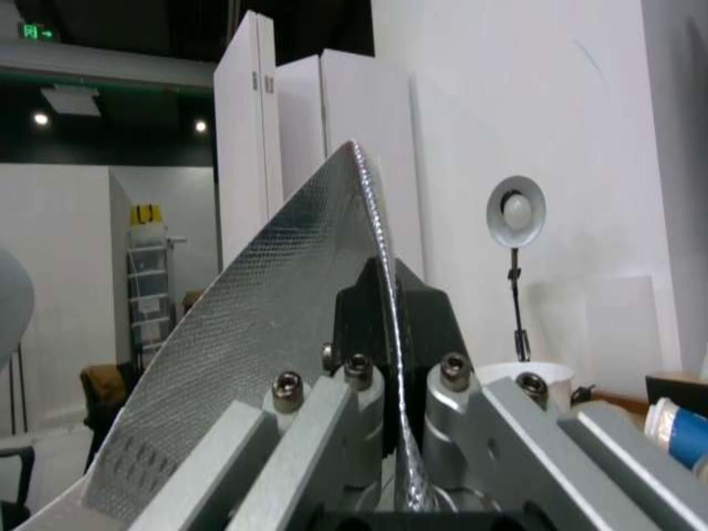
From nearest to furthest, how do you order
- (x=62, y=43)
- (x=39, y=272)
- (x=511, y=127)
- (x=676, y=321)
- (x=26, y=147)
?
(x=676, y=321) → (x=511, y=127) → (x=39, y=272) → (x=62, y=43) → (x=26, y=147)

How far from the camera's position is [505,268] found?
116.4cm

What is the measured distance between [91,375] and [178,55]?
293.8 centimetres

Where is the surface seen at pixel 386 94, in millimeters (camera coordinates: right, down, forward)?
(127, -553, 1534)

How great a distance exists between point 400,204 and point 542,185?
607 mm

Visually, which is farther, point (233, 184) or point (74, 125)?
point (74, 125)

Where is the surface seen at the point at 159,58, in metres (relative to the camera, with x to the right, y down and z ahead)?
(-2.059, -1.640, 3.719)

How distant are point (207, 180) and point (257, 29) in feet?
14.97

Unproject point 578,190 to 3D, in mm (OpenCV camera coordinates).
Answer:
(576, -150, 928)

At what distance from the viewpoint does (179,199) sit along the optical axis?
16.603 ft

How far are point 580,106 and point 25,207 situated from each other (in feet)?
11.70

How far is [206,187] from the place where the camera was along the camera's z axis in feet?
17.34

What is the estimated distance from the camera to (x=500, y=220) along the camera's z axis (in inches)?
31.60

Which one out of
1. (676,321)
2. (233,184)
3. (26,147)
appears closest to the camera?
(676,321)

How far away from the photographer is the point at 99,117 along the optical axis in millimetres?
4870

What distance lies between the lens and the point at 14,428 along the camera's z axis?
2.54 metres

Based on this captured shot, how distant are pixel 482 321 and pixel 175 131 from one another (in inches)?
203.30

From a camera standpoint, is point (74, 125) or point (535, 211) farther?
point (74, 125)

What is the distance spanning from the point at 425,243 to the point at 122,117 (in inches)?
197.74

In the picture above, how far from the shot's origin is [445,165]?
142.3cm

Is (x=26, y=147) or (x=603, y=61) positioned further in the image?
(x=26, y=147)

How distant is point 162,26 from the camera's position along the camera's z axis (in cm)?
361.3

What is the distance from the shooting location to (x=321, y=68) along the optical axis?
1.42 m
